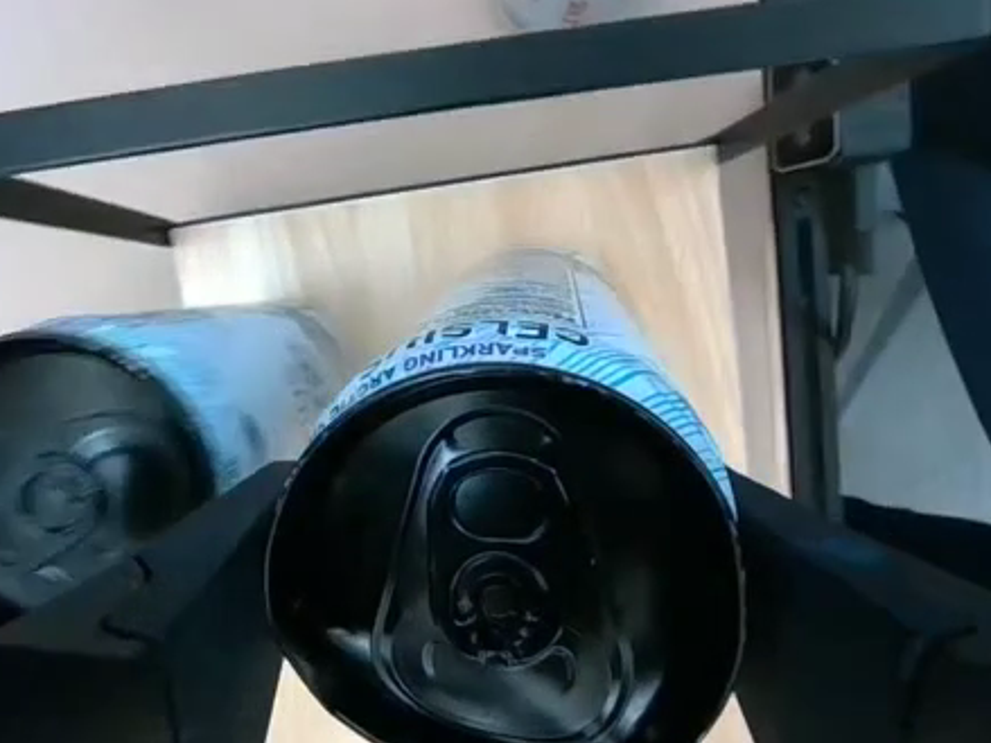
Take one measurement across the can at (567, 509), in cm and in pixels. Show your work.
Actual span ~ 5.1 cm
Edge pixels: (278, 509), (732, 509)
Span in the image = 732 - 278 = 454 px
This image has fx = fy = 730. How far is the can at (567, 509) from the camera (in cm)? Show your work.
Distance = focal length * actual span / span in the image = 730 * 5.1 / 454 = 8.2 cm
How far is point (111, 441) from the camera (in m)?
0.117
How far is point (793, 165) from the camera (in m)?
0.276
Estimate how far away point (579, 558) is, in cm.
8.3
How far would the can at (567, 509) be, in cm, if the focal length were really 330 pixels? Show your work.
Distance = focal length * actual span / span in the image = 330 * 5.1 / 454 = 3.7 cm
